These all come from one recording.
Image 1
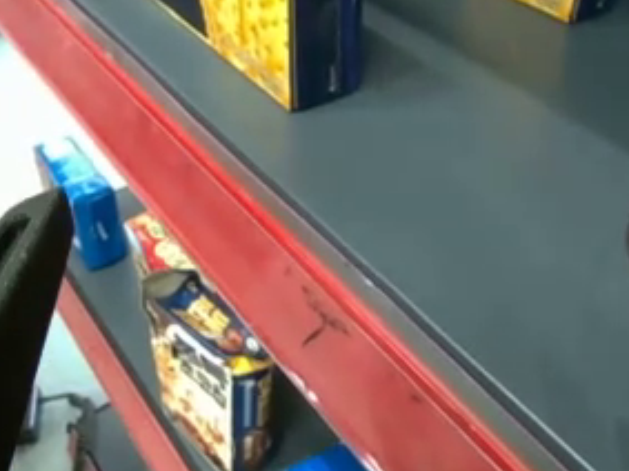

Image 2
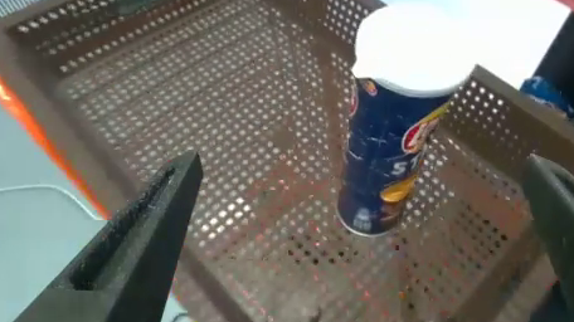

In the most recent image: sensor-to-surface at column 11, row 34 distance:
46.1 centimetres
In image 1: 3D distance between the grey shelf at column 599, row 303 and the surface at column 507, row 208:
3.9 centimetres
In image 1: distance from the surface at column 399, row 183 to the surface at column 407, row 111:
3.7 centimetres
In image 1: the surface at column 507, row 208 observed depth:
20.6 centimetres
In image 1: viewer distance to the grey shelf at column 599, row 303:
18.0 centimetres
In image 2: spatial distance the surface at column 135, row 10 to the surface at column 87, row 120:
14.9 centimetres
